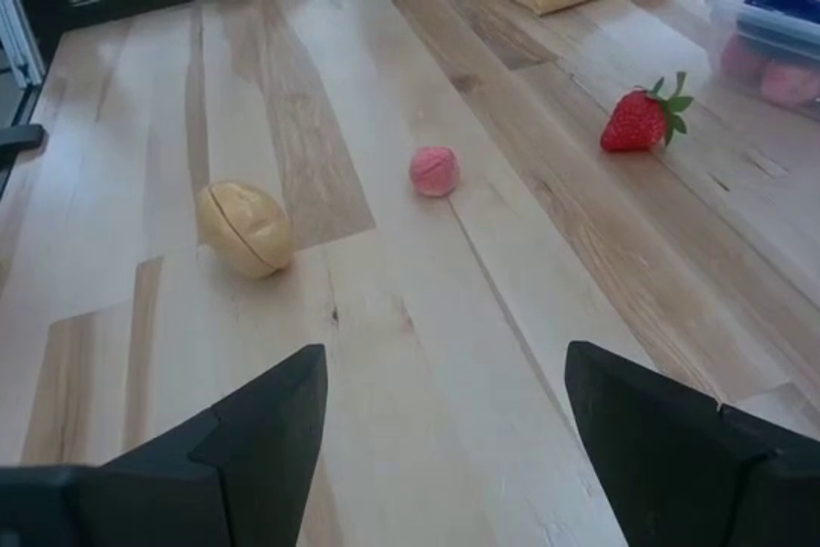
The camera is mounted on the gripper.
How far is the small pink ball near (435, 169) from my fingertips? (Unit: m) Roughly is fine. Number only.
0.18
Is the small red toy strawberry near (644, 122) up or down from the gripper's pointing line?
up
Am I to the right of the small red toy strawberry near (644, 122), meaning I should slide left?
no
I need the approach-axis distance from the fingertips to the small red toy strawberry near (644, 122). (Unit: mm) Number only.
188
